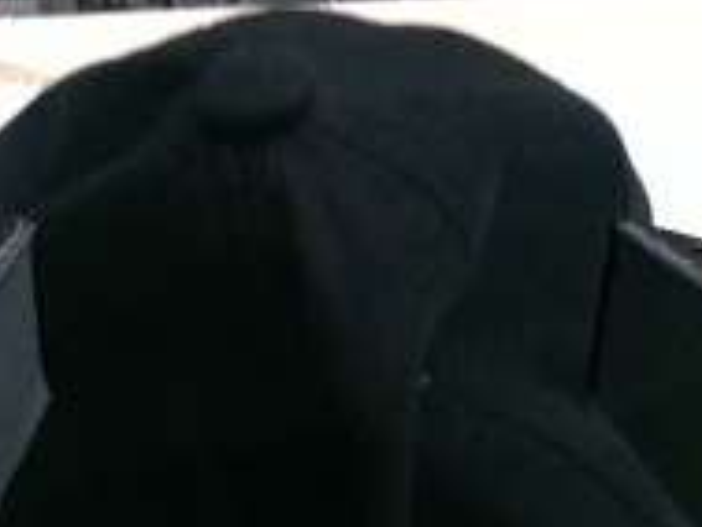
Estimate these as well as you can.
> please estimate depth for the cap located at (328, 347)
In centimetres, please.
9.6 centimetres.
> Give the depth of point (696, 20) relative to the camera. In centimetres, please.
35.8 centimetres.
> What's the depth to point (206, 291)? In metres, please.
0.105 metres.
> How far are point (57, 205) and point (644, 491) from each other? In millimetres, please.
97 millimetres.
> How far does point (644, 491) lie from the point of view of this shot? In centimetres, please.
13.1 centimetres.
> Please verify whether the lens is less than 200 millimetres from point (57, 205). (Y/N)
Y.
